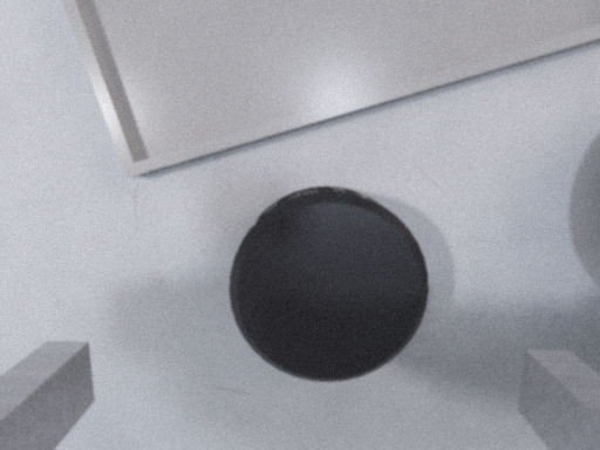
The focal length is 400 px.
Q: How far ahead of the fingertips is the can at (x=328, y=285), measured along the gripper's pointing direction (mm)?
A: roughly 69 mm
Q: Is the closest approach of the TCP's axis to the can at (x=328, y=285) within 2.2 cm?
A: yes
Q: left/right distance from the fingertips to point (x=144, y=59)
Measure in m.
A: 0.073 m to the left
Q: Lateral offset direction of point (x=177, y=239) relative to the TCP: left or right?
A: left
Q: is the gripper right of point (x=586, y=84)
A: no
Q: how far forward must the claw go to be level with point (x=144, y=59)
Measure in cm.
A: roughly 10.1 cm
